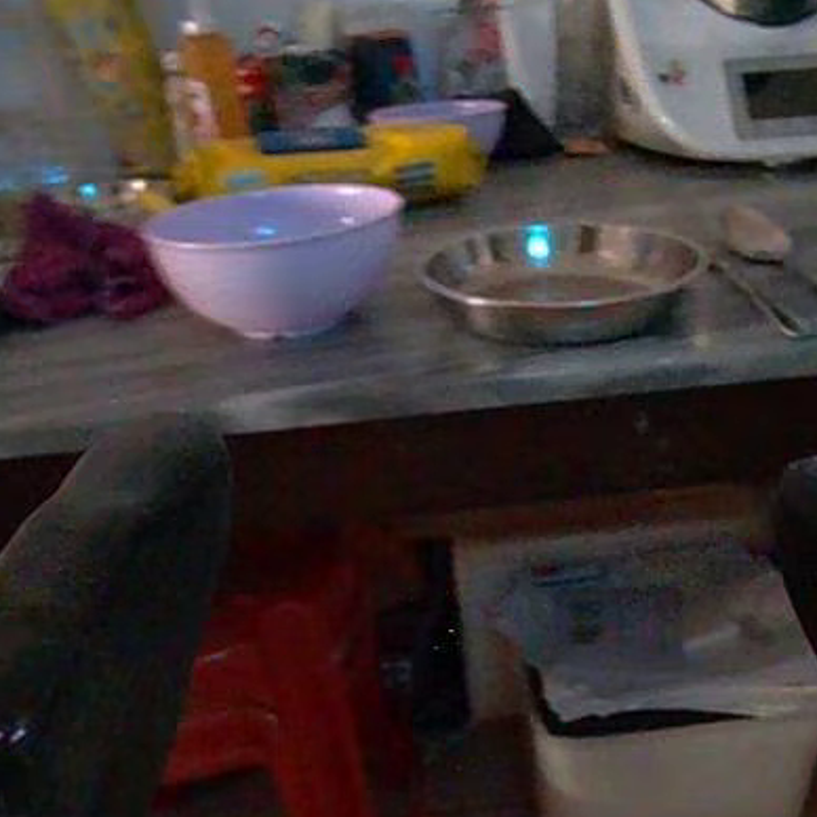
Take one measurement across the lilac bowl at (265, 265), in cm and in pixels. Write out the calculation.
Actual size ≈ 12.1 cm
Edges: (162, 279), (394, 248)
Apparent size = √((394 − 162)² + (279 − 248)²) = 234 px
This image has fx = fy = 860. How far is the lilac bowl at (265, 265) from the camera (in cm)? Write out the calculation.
Distance = focal length × actual size / apparent size = 860 × 12.1 / 234 = 44.5 cm
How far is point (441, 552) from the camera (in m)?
1.05
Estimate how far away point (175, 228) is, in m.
0.48
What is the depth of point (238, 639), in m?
0.64
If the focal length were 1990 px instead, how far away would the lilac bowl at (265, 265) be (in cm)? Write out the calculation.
Distance = focal length × actual size / apparent size = 1990 × 12.1 / 234 = 102.9 cm
